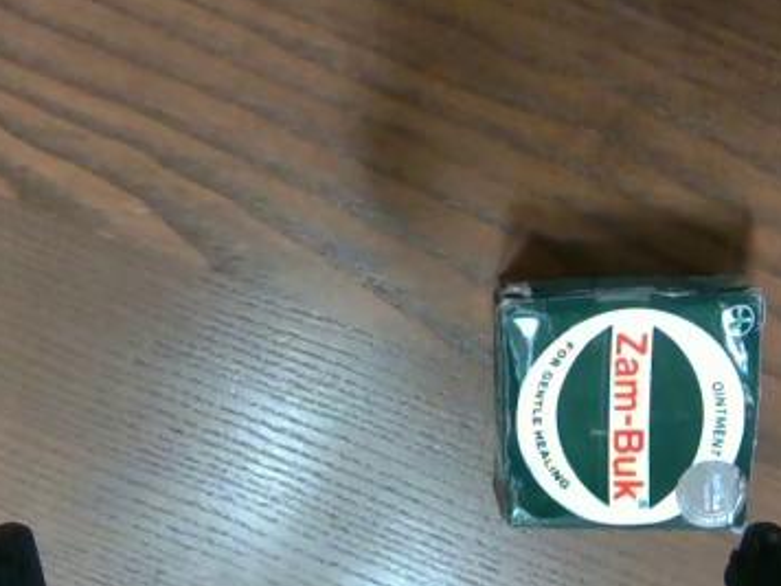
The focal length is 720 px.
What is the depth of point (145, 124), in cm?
20.0
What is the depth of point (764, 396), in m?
0.197
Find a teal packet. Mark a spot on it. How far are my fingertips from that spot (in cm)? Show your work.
Where the fingertips would meet: pixel (371, 567), depth ≈ 9.5 cm
Teal packet: pixel (628, 356), depth ≈ 17.4 cm
Ahead = object depth − fingertip depth = 17.4 − 9.5 = 7.9 cm
Right of the fingertips ≈ 6.2 cm
Down from the fingertips ≈ -2.4 cm
Straight-line distance = √(ahead² + right² + down²) = √(7.9² + 6.2² + (-2.4)²) = 10.3 cm
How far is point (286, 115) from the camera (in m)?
0.195
